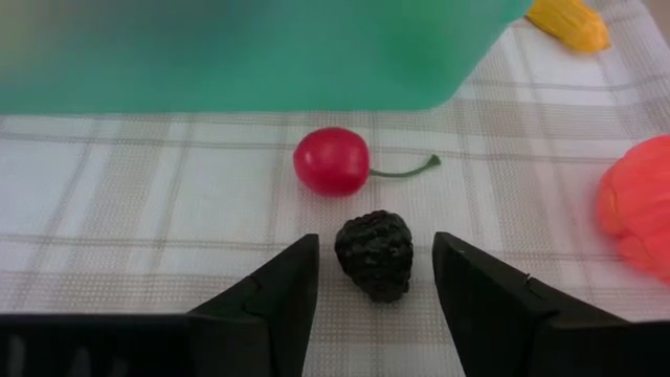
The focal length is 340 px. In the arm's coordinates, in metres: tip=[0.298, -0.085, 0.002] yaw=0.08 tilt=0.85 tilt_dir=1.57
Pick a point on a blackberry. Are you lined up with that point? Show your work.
Blackberry: at (374, 254)
Where the gripper would land if lowered straight down: (369, 251)
Offset right in the image ≈ 0.000 m
Offset up in the image ≈ -0.004 m
Image right, in the arm's axes = (cos(yaw), sin(yaw)) = (cos(0.08), sin(0.08)) = (0.997, 0.080)
Image up, in the arm's axes = (-sin(yaw), cos(yaw)) = (-0.080, 0.997)
Move = offset right · image right + offset up · image up = 0.000 · (0.997, 0.080) + (-0.004) · (-0.080, 0.997) = (0.000, -0.004) m
Goal = tip + move = (0.298, -0.085) + (0.000, -0.004) = (0.298, -0.089) m
Distance to move = √(0.000² + (-0.004)²) = 0.004 m
Lined up (within 0.02 m)? 0.004 < 0.02, so yes
